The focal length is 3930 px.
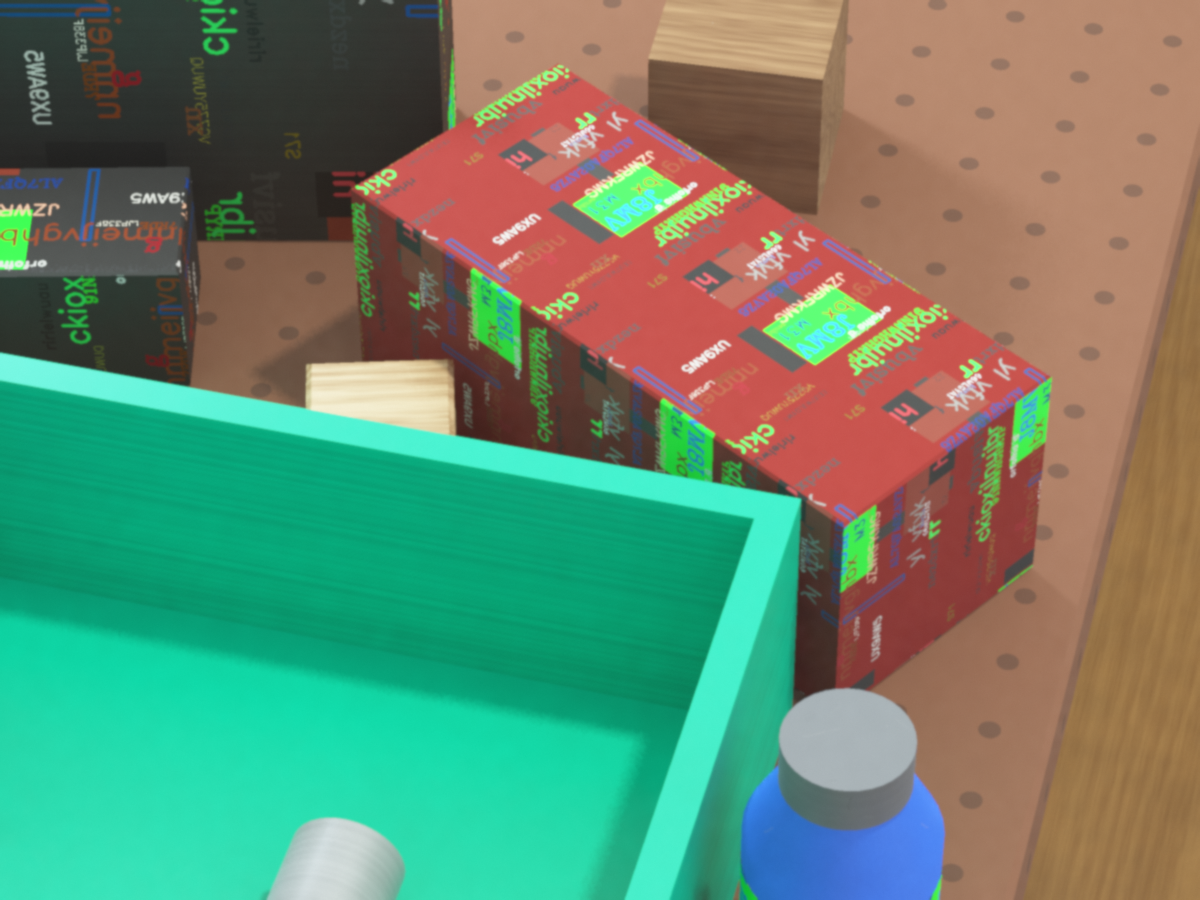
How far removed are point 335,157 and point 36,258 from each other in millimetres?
95

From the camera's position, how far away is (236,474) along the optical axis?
97.4 centimetres

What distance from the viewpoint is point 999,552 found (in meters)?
1.011

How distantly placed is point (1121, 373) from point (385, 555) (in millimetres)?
228

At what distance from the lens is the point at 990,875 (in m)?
0.954

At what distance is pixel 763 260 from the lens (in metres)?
1.014

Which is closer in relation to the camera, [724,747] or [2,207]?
[724,747]

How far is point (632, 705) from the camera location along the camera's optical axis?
39.02 inches

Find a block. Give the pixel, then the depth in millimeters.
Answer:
(754, 89), 1106 millimeters

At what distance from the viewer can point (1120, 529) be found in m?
1.895

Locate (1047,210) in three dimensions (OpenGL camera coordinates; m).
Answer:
(0.129, 0.069, -1.134)

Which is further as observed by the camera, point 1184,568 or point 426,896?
point 1184,568

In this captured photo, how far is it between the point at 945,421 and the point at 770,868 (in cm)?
15.2

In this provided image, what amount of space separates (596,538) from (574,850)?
76 millimetres

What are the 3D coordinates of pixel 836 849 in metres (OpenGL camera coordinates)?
(0.052, -0.087, -0.857)

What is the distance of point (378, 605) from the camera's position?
3.260ft

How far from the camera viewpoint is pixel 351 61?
1080 millimetres

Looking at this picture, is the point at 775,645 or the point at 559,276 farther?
the point at 559,276
